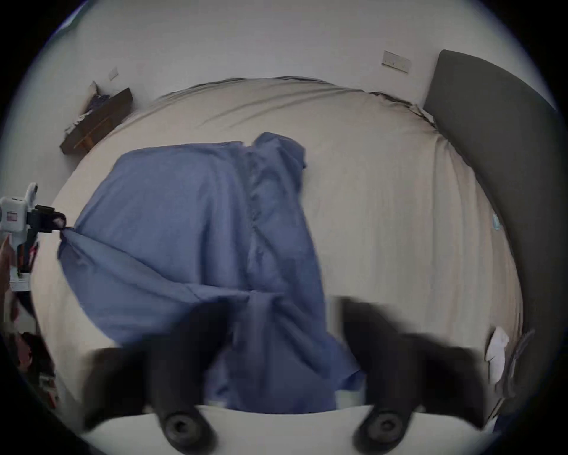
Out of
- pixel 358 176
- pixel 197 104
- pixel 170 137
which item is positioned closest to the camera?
pixel 358 176

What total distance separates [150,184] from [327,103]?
571mm

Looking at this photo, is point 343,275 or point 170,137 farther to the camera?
point 170,137

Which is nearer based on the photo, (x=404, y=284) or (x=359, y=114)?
(x=404, y=284)

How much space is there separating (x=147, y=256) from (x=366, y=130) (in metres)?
0.54

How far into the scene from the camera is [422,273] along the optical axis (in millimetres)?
166

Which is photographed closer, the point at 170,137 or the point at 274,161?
the point at 274,161

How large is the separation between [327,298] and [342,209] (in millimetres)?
120

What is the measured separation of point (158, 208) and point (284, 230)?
0.801 ft

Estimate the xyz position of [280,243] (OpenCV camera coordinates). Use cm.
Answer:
(-0.3, 1.5, 15.9)

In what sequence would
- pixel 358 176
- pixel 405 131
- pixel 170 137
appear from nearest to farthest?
pixel 358 176
pixel 170 137
pixel 405 131

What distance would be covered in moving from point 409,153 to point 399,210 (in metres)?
0.23

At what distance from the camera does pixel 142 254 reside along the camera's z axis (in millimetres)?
197

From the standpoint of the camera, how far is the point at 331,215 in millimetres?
213

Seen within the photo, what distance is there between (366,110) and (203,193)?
595 millimetres

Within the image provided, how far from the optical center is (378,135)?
0.35m

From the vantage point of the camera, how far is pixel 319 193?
23.3 centimetres

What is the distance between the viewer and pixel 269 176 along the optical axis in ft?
0.60

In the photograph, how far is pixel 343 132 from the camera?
1.116ft

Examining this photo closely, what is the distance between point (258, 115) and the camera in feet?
1.27

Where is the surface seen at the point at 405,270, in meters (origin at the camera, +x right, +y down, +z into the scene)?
(0.151, 0.053, 0.170)

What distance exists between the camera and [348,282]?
0.547 feet

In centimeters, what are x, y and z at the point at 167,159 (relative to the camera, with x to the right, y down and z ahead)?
(-24.1, -14.1, 27.6)
